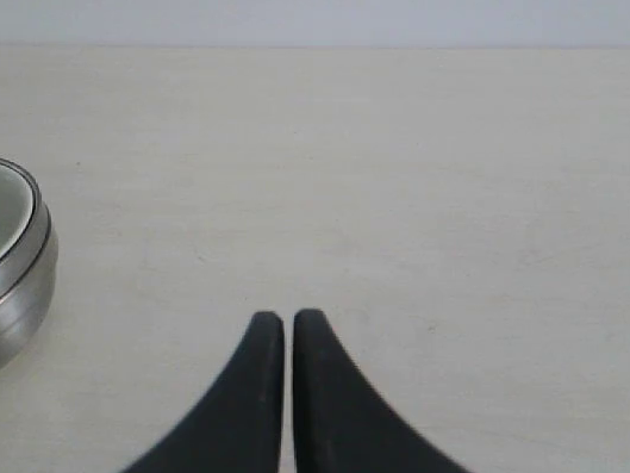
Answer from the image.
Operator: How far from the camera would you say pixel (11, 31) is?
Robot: 0.678 metres
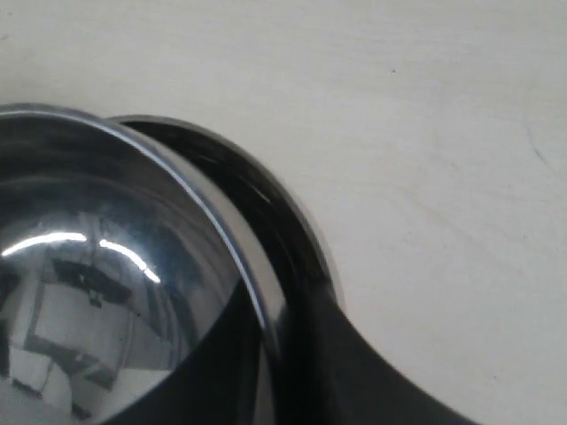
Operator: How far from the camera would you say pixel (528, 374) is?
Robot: 0.158 metres
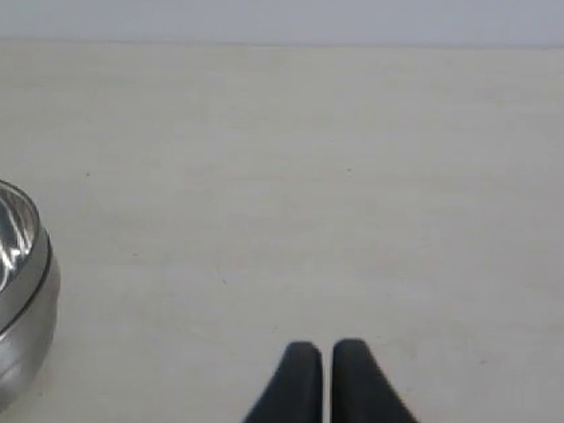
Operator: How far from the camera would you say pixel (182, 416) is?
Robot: 0.319 metres
